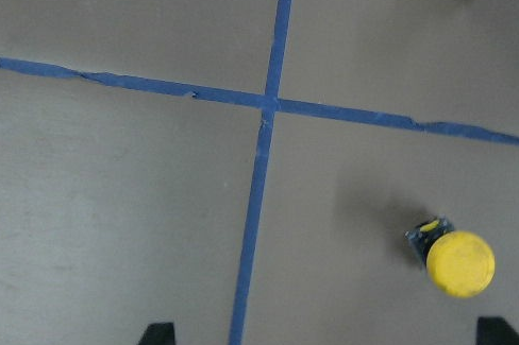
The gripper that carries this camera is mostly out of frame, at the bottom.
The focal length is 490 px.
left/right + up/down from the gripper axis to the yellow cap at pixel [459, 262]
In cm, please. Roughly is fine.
Go 9 cm right and 2 cm down.
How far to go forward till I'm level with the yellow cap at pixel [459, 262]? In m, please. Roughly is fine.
Something like 0.13 m.
